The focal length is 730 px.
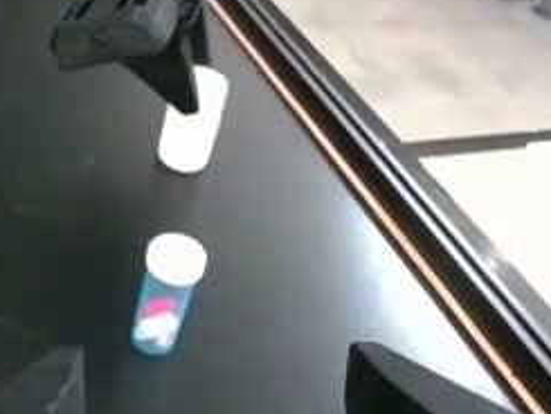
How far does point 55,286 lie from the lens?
0.368m

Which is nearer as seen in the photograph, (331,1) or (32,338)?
(32,338)

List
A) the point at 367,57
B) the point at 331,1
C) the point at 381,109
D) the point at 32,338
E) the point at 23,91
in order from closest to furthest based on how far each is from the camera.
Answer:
the point at 32,338 < the point at 23,91 < the point at 381,109 < the point at 367,57 < the point at 331,1

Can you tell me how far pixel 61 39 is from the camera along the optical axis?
347 millimetres

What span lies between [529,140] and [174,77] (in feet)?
7.037

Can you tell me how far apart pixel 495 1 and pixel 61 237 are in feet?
9.970

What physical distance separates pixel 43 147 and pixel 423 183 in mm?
251

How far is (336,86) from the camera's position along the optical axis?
58.0cm

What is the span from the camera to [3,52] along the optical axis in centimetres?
51.4

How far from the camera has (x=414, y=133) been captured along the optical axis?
2.242 m

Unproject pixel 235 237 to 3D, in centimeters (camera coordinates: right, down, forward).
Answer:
(-2.5, 1.8, 43.7)

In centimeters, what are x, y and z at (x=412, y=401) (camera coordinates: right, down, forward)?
(1.5, 2.2, 8.6)

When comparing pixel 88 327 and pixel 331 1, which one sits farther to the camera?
pixel 331 1

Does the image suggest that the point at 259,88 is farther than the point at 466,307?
Yes

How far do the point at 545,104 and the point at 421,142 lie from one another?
0.616m

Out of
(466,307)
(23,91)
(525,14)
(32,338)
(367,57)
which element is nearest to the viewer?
(32,338)

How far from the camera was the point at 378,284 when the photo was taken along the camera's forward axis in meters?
0.443

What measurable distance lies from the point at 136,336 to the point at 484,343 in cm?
20.1

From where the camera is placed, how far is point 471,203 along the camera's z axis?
2056 mm

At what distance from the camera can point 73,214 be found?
0.412 meters

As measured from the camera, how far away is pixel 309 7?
8.819 ft

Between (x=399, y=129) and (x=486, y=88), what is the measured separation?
49.8 centimetres

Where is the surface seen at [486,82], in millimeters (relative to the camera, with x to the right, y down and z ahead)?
(690, -412, 2604)
